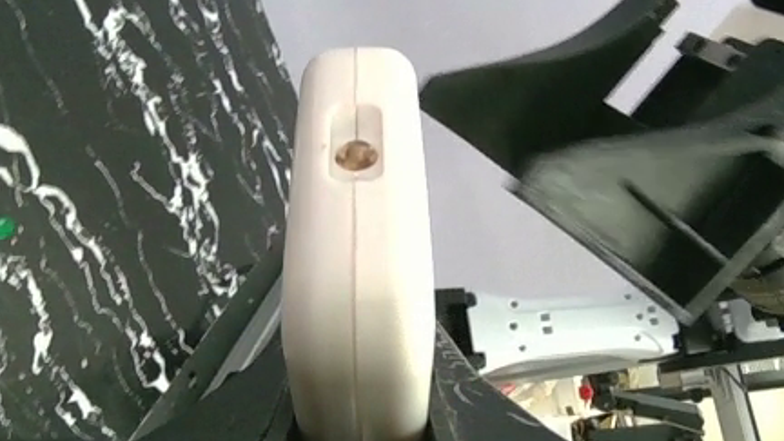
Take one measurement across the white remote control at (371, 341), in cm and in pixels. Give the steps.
Actual size ≈ 1.6 cm
Opposite edges: (282, 341), (434, 341)
Size in pixels = 434 − 282 = 152 px
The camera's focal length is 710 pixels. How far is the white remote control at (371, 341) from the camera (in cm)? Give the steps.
Distance = focal length × actual size ÷ size in pixels = 710 × 1.6 ÷ 152 = 7.5 cm
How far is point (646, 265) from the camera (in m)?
0.234
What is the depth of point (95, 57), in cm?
43.9
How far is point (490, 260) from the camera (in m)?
0.861
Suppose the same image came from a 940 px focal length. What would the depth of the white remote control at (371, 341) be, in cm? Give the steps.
Distance = focal length × actual size ÷ size in pixels = 940 × 1.6 ÷ 152 = 9.9 cm
